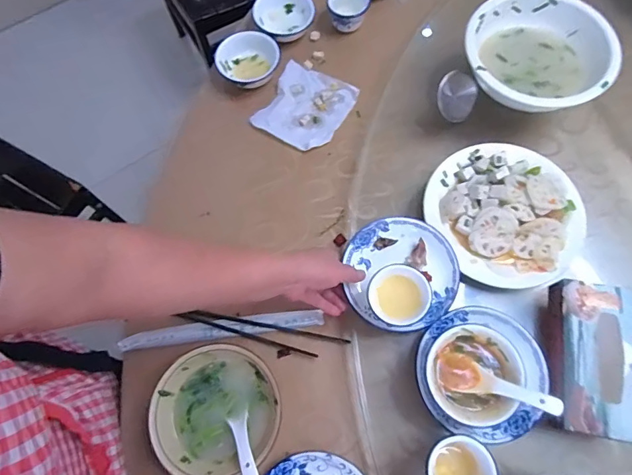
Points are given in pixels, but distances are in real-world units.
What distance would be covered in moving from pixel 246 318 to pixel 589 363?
17.39 inches

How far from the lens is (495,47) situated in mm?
677

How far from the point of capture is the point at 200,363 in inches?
21.75

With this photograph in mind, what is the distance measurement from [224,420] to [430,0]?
813 millimetres

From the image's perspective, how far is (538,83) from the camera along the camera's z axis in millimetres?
649

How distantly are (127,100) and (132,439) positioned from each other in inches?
74.41

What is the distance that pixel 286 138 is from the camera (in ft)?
2.32

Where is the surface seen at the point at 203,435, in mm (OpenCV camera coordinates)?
(-143, 250, 521)

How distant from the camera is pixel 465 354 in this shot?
509 mm

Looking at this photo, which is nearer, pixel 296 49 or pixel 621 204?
pixel 621 204

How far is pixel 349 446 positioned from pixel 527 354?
10.23 inches

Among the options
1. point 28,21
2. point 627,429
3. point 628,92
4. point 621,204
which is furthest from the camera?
point 28,21

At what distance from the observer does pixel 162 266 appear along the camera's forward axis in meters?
0.37

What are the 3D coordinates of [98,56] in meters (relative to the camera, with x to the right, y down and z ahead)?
(-1.002, -0.834, 1.896)

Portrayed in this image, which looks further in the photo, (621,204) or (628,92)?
(628,92)

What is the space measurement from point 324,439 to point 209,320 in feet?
0.75

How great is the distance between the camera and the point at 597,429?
471mm

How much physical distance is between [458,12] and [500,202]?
0.45 meters

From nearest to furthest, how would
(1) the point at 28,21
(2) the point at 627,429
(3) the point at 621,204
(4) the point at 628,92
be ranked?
1. (2) the point at 627,429
2. (3) the point at 621,204
3. (4) the point at 628,92
4. (1) the point at 28,21

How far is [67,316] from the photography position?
32.1 centimetres

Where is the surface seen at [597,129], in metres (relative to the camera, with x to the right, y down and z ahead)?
(0.474, -0.182, 0.694)

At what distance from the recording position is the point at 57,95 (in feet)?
6.27

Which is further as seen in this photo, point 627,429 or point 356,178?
point 356,178
